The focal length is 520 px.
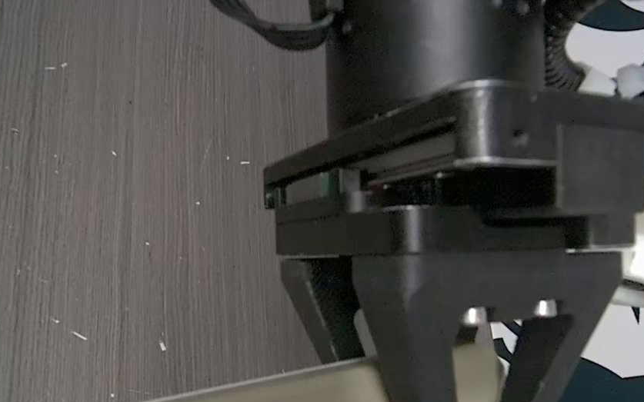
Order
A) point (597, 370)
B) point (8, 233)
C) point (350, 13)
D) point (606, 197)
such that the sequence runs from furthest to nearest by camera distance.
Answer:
point (597, 370), point (8, 233), point (350, 13), point (606, 197)

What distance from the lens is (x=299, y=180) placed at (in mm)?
149

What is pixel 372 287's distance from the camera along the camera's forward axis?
112 millimetres

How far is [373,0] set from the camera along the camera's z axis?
126 millimetres

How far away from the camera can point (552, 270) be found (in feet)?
0.39

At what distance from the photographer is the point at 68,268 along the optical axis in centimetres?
34.2

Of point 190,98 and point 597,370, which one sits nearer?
point 190,98

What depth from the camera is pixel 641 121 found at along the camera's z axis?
10.6cm

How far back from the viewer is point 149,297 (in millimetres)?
372

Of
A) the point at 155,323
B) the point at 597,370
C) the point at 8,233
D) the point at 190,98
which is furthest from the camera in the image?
the point at 597,370

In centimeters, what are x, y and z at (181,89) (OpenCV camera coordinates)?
(-12.2, -8.7, 45.9)

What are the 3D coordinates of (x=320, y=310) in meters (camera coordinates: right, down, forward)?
(-0.001, 0.031, 0.148)

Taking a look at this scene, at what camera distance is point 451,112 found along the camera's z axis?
0.09m

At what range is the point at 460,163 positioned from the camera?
0.09 metres

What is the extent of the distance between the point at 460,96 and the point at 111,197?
0.34 meters

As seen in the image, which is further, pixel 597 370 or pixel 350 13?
pixel 597 370

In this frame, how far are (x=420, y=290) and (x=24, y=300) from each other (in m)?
0.30

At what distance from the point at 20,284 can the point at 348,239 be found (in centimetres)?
28.4

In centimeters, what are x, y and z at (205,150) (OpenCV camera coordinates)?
(-10.1, -3.8, 45.3)

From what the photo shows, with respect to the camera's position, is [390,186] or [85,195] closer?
[390,186]

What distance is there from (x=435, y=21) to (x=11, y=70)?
0.35 metres

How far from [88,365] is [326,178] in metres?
0.27

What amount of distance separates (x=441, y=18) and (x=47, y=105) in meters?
0.34
